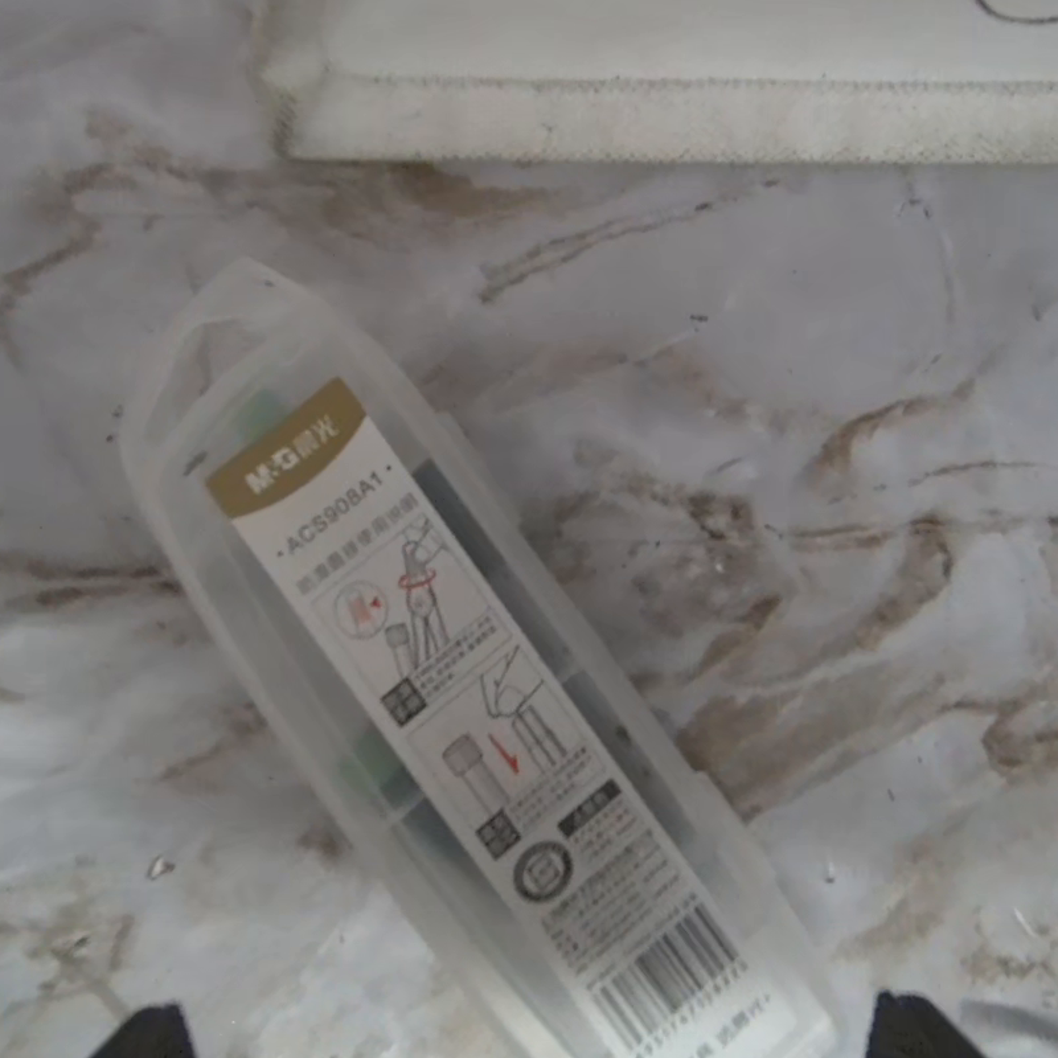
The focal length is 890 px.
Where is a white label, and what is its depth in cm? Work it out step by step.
Pixel: (400, 609)
Edges: (436, 805), (574, 706)
Size in pixels = sqrt((574 - 436)^2 + (805 - 706)^2) = 170 px
Actual size: about 2.4 cm
Distance from the camera = focal length * actual size / size in pixels = 890 * 2.4 / 170 = 12.6 cm
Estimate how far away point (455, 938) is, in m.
0.13
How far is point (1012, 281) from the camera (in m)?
0.15
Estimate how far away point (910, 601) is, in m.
0.15
